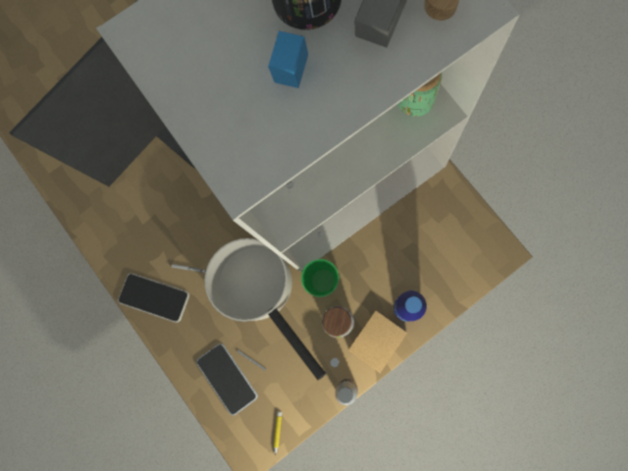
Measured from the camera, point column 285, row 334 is 43.1 inches away.
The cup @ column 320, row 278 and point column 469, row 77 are 22.1 inches apart.
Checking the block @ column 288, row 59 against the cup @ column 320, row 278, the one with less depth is the block.
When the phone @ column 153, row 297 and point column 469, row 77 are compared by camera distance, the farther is the phone @ column 153, row 297.
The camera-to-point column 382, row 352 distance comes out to 45.0 inches.
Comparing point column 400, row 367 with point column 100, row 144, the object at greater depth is point column 400, row 367.
